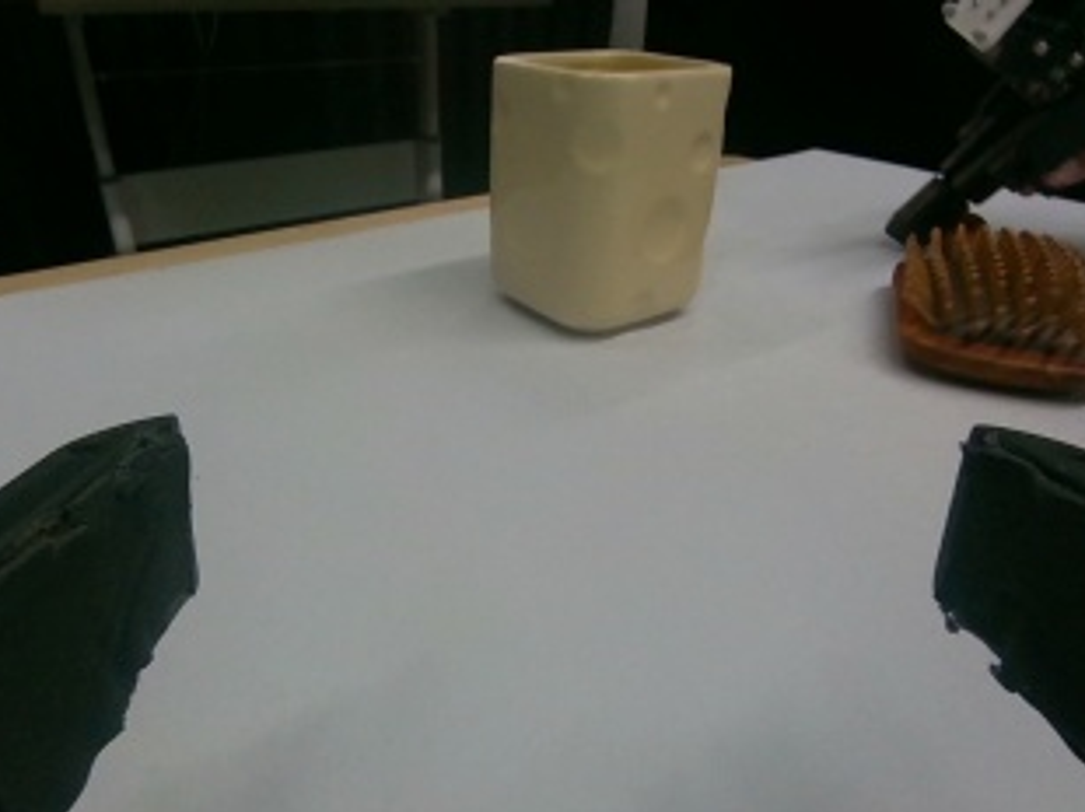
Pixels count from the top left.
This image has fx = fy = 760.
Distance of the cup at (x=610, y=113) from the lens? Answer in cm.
29.3 centimetres
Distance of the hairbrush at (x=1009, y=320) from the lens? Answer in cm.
30.1 centimetres
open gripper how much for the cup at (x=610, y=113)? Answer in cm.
9.9 centimetres
